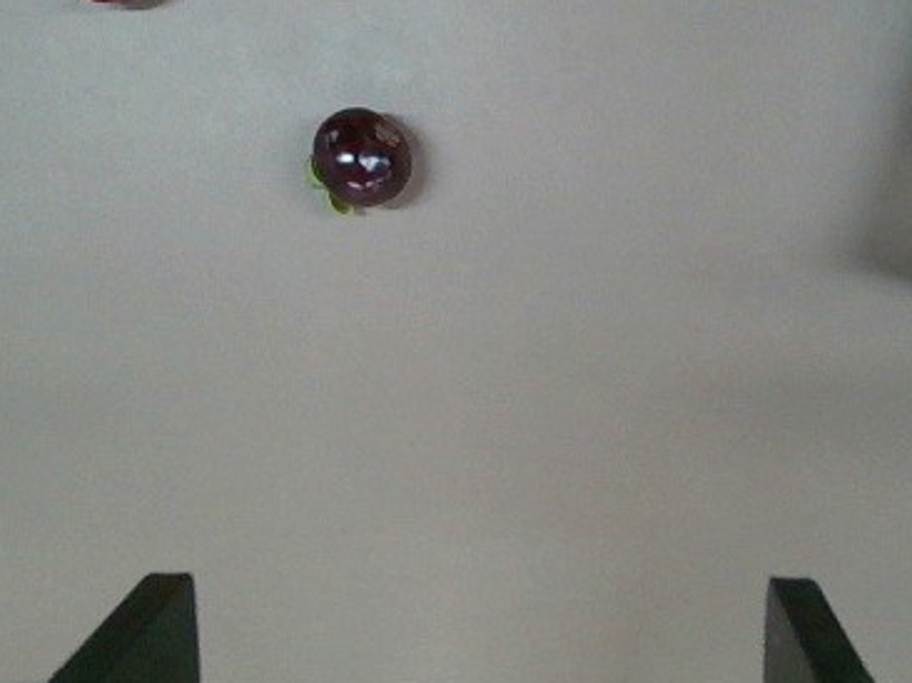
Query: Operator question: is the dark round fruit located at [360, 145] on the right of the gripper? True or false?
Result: False.
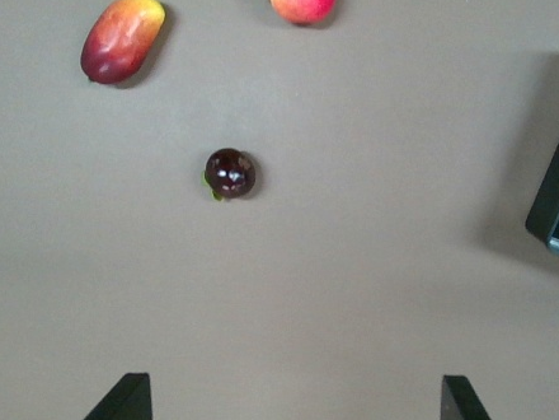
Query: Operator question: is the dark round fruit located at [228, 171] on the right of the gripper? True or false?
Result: False.
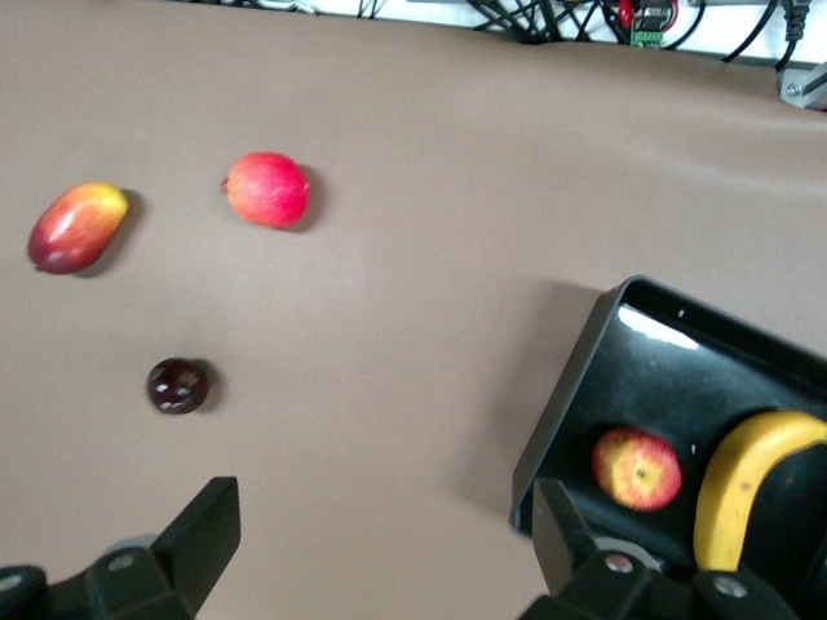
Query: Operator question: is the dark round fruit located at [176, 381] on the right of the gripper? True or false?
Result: False.
